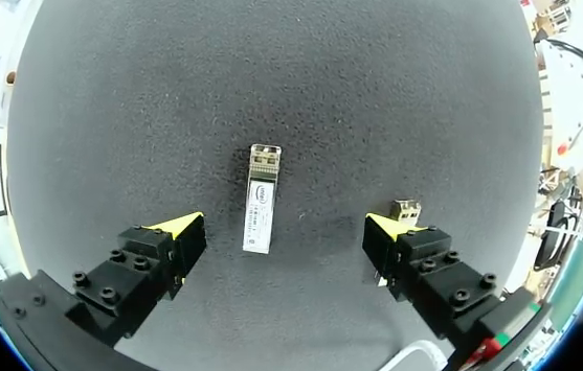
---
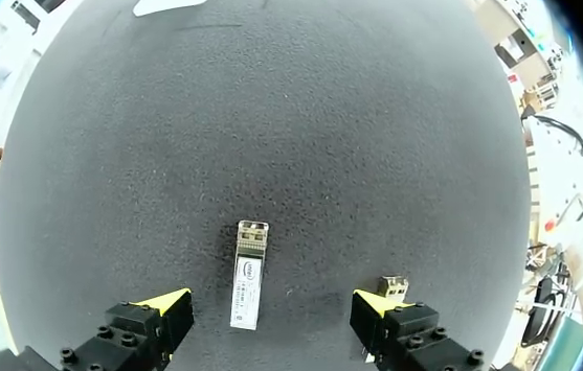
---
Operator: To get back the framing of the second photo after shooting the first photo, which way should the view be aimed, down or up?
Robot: up
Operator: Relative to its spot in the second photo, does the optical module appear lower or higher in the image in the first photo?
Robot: higher
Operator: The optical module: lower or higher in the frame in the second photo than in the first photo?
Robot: lower
